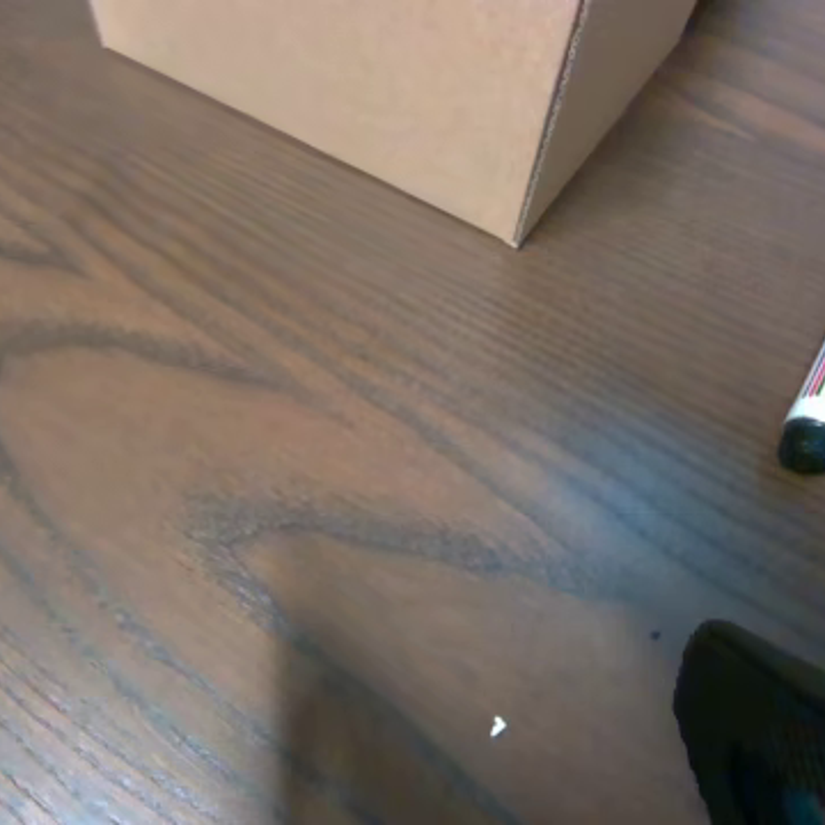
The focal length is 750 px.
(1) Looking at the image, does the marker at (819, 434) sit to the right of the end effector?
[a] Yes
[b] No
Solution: [a]
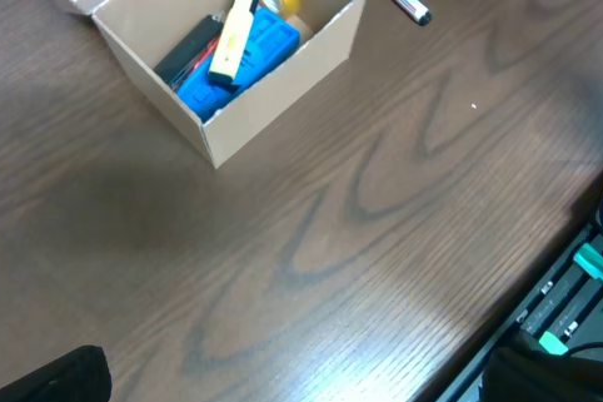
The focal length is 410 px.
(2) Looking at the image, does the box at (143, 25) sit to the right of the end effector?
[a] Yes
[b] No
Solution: [b]
